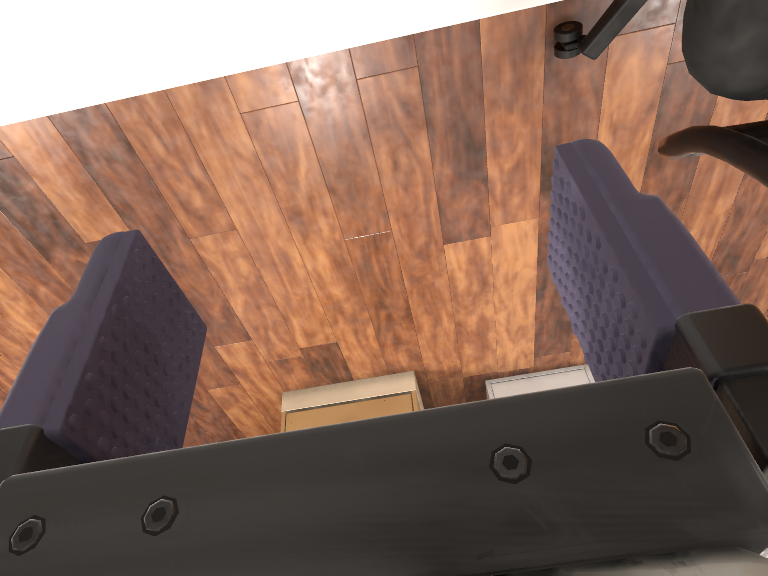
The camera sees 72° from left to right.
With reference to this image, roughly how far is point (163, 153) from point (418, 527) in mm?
1223

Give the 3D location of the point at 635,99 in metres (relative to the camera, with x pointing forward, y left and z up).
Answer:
(1.120, -0.537, 0.403)

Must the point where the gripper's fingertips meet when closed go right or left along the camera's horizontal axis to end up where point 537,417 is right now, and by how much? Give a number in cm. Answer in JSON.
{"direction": "right", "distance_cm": 2.5}

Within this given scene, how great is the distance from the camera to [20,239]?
1279 millimetres

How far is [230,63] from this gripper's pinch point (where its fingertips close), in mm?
198

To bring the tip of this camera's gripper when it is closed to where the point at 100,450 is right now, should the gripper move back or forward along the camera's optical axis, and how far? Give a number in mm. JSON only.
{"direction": "back", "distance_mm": 36}

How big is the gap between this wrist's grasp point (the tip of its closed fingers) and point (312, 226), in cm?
120.2

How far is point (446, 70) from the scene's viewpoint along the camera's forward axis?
104.5cm

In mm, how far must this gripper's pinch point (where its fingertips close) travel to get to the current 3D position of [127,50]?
218

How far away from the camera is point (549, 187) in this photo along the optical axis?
1.274 m

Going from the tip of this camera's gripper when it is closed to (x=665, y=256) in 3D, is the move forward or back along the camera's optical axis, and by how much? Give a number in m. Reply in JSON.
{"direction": "back", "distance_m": 0.046}

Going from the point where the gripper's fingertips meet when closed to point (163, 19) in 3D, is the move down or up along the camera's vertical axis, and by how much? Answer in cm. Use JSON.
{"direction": "up", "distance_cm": 12.3}

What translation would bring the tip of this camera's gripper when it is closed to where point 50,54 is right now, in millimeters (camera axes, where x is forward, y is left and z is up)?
(138, 164, 110)

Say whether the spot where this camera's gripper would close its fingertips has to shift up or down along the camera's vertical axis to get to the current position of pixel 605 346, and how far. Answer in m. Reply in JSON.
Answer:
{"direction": "down", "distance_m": 0.021}

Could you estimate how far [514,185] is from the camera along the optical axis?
1263mm

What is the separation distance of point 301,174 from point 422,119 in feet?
0.983

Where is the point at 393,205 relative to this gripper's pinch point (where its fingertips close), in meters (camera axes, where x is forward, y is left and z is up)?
(1.151, -0.030, 0.192)

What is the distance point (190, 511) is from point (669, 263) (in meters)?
0.079

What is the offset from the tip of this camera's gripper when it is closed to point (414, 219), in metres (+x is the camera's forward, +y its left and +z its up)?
(1.187, -0.083, 0.162)

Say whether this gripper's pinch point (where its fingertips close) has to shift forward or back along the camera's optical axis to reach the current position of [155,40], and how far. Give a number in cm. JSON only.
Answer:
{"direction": "forward", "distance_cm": 13.6}
